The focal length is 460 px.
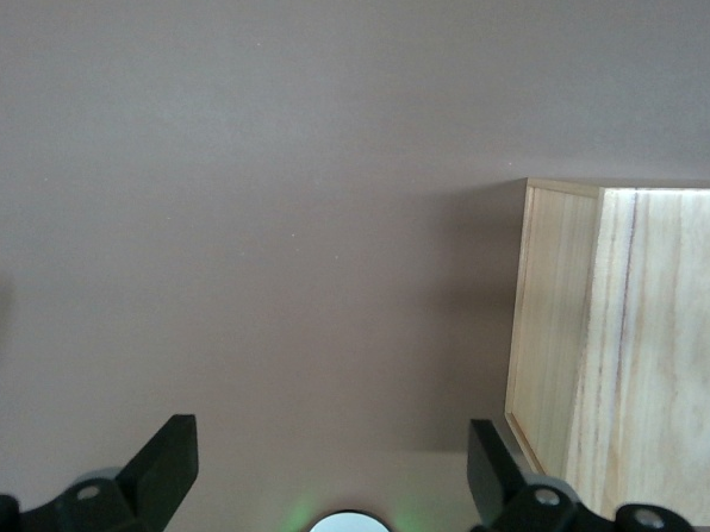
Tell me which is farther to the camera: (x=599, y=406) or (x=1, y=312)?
(x=1, y=312)

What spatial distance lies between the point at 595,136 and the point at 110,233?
0.659 metres

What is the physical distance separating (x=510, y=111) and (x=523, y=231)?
0.511 feet

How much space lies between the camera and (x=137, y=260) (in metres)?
0.647

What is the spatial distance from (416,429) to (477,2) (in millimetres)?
580

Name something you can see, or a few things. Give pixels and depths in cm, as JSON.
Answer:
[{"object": "box", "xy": [627, 350], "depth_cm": 42.3}]

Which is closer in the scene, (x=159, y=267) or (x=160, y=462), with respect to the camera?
(x=160, y=462)

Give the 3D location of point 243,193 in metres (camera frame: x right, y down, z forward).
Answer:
(-0.149, -0.097, 0.620)

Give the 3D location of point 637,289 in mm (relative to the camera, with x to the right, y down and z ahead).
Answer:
(256, 22, 410)

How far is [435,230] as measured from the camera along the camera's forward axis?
2.031 ft

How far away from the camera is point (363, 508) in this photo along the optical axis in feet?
2.357

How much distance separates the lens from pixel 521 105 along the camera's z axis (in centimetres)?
58.0

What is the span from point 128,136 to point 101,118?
0.040 metres

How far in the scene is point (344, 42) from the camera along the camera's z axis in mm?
574

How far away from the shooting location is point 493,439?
13.1 cm

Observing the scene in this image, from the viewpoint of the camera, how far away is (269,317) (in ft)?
2.153

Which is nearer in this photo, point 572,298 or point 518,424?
point 572,298

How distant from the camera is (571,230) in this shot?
462 mm
